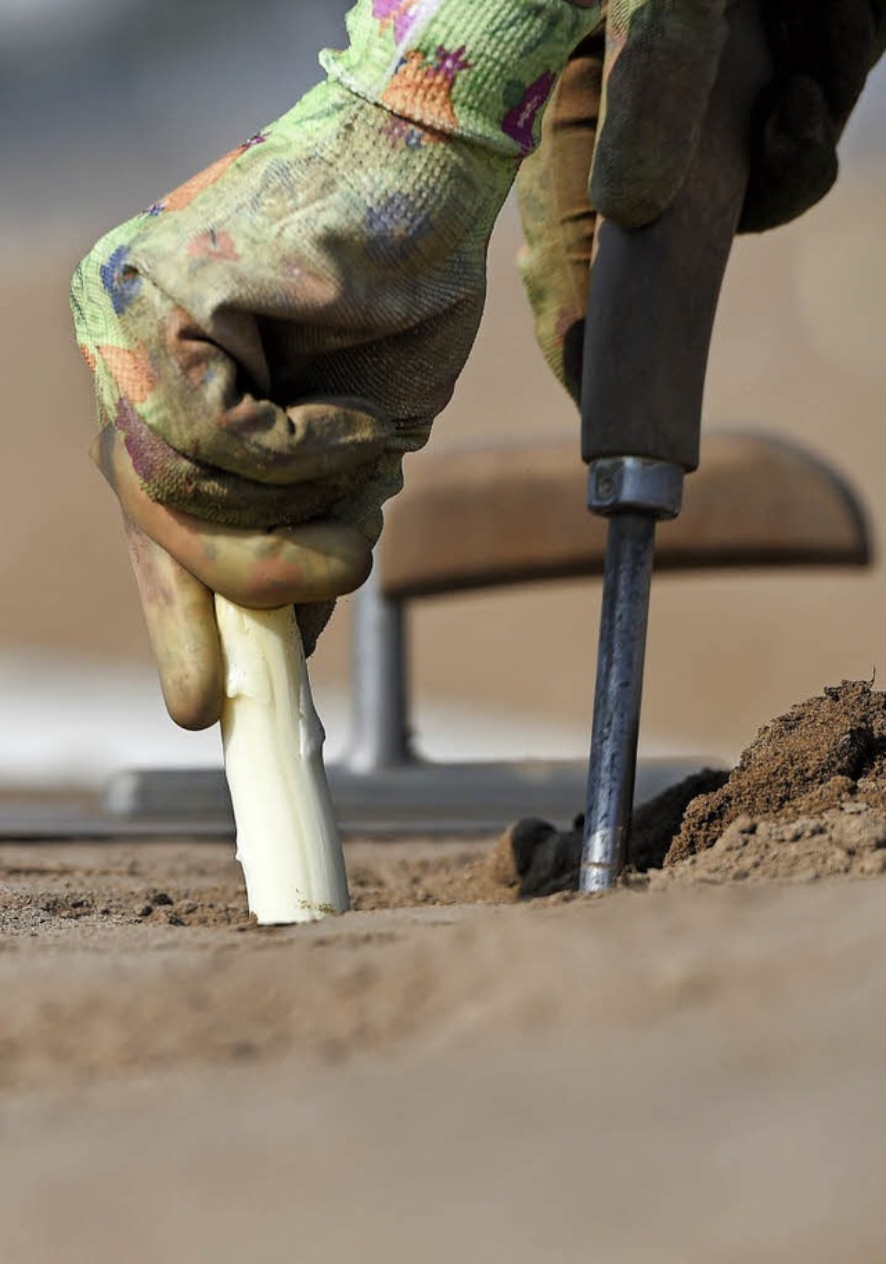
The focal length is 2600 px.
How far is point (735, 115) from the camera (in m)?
0.735
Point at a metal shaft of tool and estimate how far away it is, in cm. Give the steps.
Pixel: (622, 648)
Opposite edges: (601, 889), (638, 457)
Apparent size = √((638 − 601)² + (889 − 457)²) = 434 px
Physical size ≈ 12.1 cm
Distance = focal length × physical size ÷ apparent size = 2600 × 12.1 ÷ 434 = 72.5 cm
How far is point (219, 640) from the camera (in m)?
0.652
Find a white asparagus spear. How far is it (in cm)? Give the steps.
Pixel: (277, 770)
Opposite edges: (252, 612), (302, 919)
Apparent size = √((302 − 252)² + (919 − 612)²) = 311 px
Physical size ≈ 7.8 cm
Distance = focal length × physical size ÷ apparent size = 2600 × 7.8 ÷ 311 = 65.2 cm
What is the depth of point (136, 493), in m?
0.642
